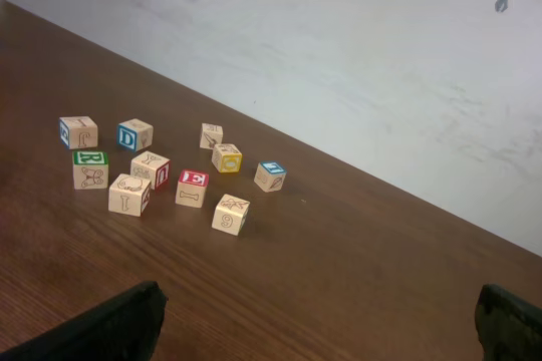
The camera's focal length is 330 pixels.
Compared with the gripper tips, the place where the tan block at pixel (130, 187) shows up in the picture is higher.
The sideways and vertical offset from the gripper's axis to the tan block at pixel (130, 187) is 191 millimeters to the left and 72 millimeters down.
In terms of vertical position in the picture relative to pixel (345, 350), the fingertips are further up.
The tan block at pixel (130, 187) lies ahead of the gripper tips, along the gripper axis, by 222 millimeters.
